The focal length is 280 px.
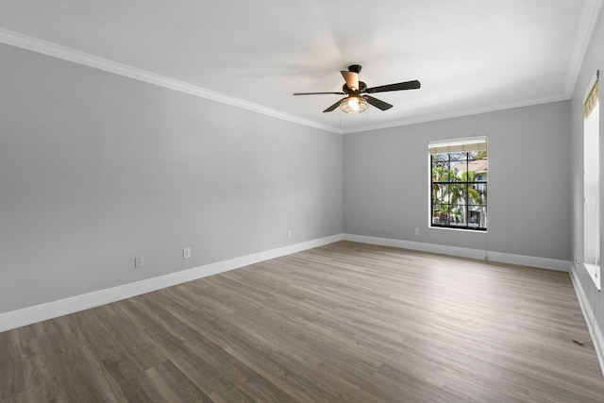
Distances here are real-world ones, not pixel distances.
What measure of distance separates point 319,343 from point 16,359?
7.48 ft

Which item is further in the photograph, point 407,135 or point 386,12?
point 407,135

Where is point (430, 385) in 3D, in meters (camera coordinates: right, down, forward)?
(0.81, 1.16, 1.79)

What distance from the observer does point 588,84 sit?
2664 millimetres

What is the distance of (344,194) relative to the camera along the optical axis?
6.83 meters

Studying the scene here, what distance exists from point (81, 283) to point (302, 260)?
3.06 m

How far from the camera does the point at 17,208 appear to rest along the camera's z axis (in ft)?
8.54

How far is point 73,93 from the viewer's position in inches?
115

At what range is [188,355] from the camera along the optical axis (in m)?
2.15

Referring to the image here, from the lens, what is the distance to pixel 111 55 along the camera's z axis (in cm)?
297

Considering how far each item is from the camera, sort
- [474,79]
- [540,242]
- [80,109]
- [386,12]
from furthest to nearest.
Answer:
1. [540,242]
2. [474,79]
3. [80,109]
4. [386,12]

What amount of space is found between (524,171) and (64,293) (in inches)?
250

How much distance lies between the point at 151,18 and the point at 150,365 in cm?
270

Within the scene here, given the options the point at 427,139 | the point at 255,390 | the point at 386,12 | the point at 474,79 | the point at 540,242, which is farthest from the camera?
the point at 427,139

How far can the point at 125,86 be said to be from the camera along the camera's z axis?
3297 mm

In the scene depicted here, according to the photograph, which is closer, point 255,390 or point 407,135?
point 255,390

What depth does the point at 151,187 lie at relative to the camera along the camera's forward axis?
3.52 metres

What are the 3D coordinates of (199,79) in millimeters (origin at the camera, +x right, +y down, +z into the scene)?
(-1307, -1554, 3635)

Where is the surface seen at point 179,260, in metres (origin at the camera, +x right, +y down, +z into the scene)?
(-1.64, 0.80, 3.82)

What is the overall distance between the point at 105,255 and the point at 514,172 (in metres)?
5.94

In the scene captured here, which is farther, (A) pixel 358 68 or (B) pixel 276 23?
(A) pixel 358 68

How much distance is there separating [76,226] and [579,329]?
483 centimetres

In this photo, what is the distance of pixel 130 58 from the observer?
3.06m
